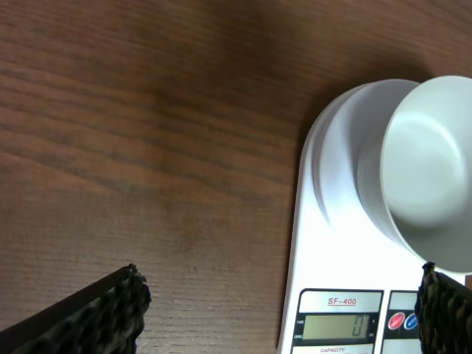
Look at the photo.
### aligned with the scale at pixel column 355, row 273 within 5cm?
No

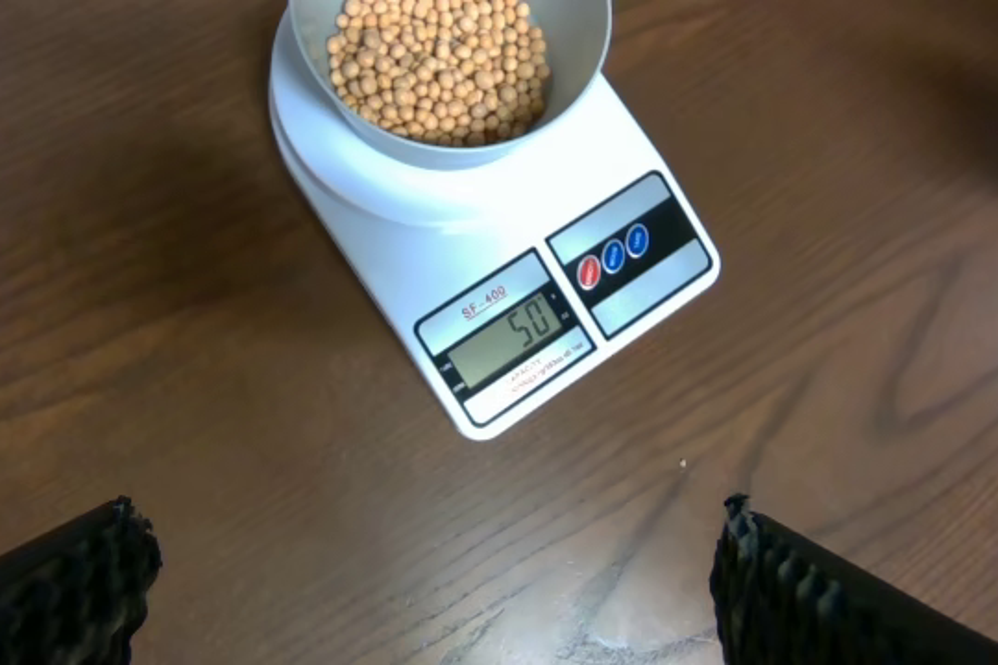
### aligned with the scale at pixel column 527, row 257 within 2cm?
No

